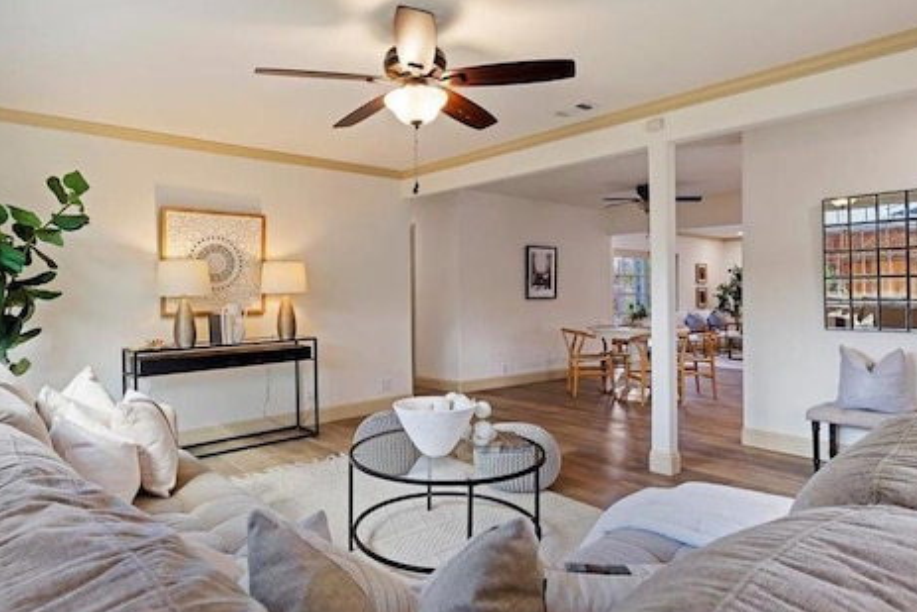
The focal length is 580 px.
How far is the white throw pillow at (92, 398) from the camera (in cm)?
219.7
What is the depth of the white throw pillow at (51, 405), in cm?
206.1
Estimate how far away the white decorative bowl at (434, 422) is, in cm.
242.8
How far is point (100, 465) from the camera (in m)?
1.92
